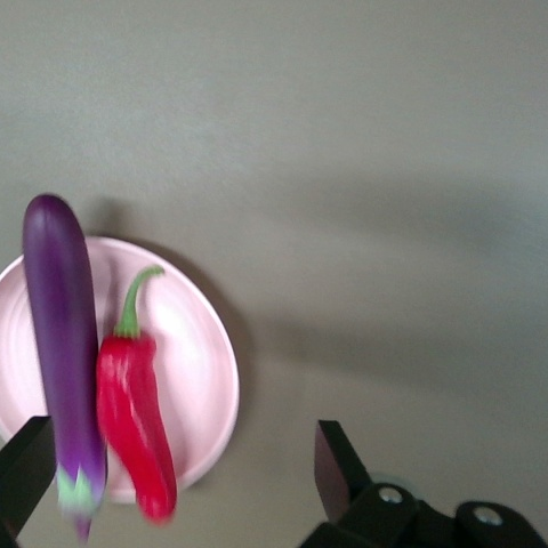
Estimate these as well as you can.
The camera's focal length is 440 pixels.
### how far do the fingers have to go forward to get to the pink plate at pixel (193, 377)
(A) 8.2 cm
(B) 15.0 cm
(B) 15.0 cm

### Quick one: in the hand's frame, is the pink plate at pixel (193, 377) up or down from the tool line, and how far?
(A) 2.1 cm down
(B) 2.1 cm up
(A) 2.1 cm down

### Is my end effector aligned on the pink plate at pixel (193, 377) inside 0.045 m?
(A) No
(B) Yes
(B) Yes

